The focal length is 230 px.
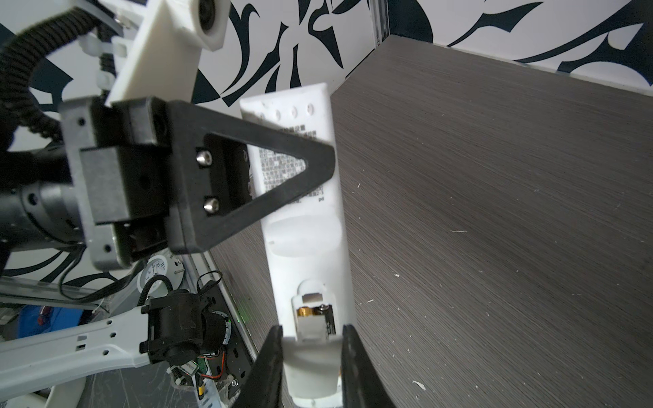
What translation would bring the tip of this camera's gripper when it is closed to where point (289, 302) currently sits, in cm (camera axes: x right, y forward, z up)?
(-1.2, 3.8, -0.2)

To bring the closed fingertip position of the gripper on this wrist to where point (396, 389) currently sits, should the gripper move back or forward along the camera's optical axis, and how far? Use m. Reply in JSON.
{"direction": "back", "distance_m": 0.033}

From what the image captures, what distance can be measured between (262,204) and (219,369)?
16.18 inches

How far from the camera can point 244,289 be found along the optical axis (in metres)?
0.464

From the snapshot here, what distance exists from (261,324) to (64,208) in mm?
367

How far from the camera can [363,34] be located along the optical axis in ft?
2.135

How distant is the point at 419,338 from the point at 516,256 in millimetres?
175

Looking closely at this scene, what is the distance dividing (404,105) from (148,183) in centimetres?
53.2

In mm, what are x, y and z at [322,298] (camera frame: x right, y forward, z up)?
(6, 130, -49)

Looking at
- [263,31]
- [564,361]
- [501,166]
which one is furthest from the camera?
[263,31]

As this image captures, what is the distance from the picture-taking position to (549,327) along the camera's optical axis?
281mm

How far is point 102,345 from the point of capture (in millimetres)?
286

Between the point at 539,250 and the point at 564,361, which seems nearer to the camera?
the point at 564,361

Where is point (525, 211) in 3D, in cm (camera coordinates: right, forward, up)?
(31.9, 34.0, -0.7)

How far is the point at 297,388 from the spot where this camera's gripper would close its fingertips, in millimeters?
64

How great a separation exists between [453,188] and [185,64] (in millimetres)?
414

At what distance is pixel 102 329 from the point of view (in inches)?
11.71

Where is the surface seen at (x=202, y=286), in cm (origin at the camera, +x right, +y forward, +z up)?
(-24.0, 50.1, -16.4)

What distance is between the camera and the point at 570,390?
25.5 cm

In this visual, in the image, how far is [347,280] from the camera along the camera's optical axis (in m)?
0.131

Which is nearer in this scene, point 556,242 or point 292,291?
point 292,291

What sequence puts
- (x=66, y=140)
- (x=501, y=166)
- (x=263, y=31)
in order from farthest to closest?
(x=263, y=31) → (x=501, y=166) → (x=66, y=140)

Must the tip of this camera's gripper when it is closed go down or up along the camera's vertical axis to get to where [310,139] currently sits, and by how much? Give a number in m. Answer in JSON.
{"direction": "up", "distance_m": 0.082}

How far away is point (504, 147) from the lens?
1.279 ft

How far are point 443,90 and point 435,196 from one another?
9.49 inches

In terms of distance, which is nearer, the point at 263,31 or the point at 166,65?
the point at 166,65

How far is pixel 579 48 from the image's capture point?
39.5 centimetres
